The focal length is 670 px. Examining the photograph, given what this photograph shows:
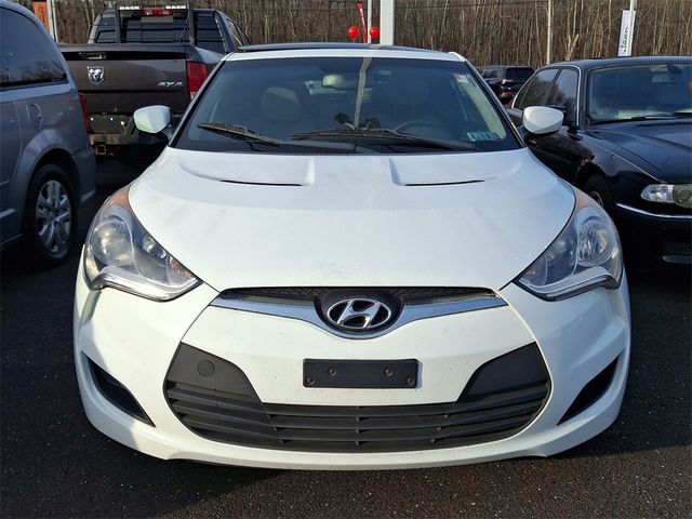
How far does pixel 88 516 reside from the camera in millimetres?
2186

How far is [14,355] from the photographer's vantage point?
3.37 metres

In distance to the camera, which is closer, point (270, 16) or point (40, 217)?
point (40, 217)

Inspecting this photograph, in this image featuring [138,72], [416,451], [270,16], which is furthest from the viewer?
[270,16]

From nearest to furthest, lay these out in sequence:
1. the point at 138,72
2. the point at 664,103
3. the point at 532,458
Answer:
the point at 532,458 → the point at 664,103 → the point at 138,72

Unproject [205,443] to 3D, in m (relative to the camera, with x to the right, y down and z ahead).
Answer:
(-0.43, 0.56, 2.04)

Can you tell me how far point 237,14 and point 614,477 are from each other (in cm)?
2538

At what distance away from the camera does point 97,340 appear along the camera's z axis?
2.16m

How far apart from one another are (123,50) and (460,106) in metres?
4.54

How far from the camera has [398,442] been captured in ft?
6.53

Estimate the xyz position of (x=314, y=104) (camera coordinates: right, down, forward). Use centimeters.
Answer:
(-16, -77, 330)

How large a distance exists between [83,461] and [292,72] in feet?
6.95

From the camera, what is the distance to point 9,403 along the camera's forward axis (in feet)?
9.45

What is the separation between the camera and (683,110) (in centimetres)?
529

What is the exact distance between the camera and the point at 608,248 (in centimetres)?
238

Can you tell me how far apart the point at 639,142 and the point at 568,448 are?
9.94 feet

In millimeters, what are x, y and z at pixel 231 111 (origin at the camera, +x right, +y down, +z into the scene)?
(-565, -731, 3301)

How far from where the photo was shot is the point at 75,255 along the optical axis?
16.6 ft

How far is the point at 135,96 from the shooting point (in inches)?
264

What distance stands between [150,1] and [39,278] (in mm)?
16273

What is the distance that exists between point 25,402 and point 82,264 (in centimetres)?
87

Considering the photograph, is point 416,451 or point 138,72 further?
point 138,72

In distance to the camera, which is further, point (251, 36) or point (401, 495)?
point (251, 36)
